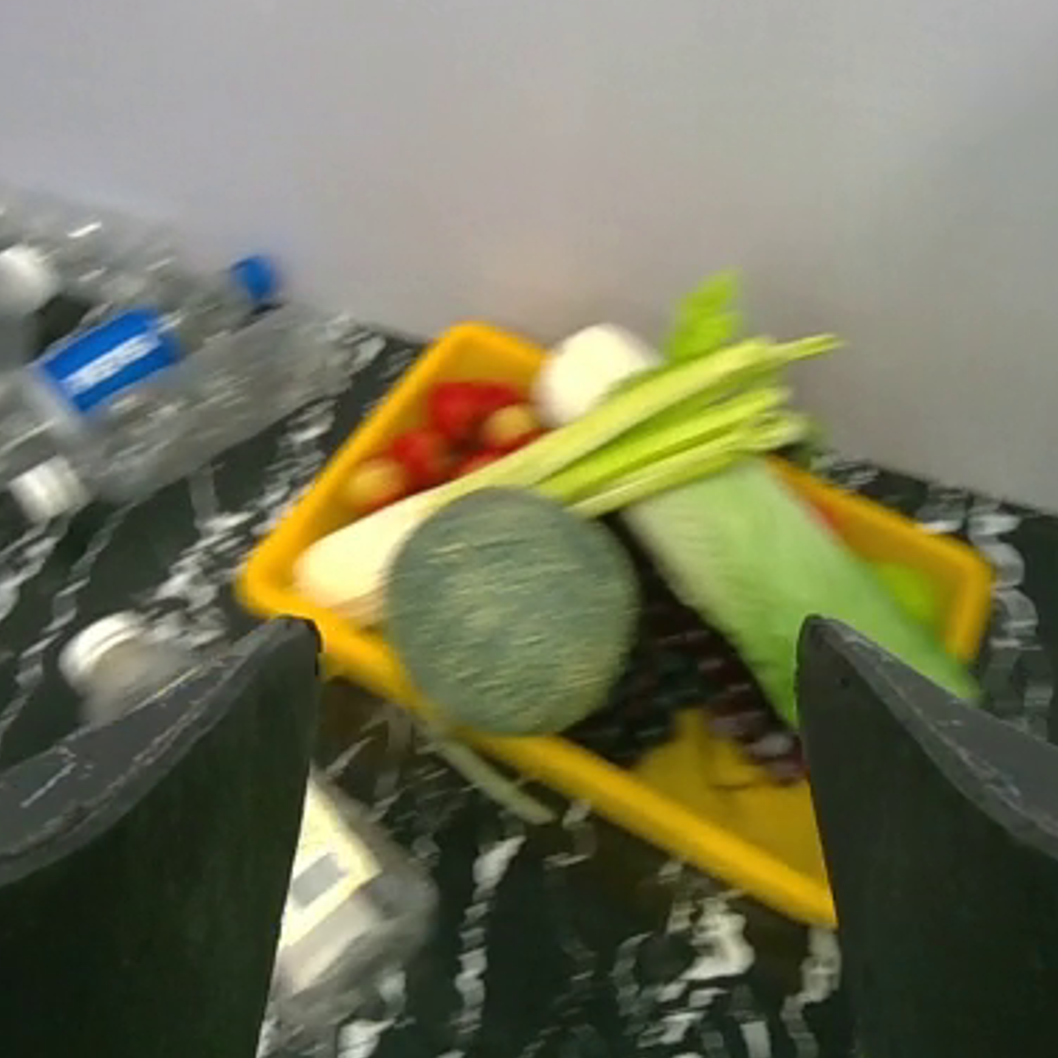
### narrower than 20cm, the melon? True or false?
true

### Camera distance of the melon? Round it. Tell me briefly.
About 48cm.

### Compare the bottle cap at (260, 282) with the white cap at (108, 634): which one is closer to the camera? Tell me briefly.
The white cap, I think.

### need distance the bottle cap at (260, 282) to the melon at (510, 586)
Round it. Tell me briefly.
Approximately 38cm.

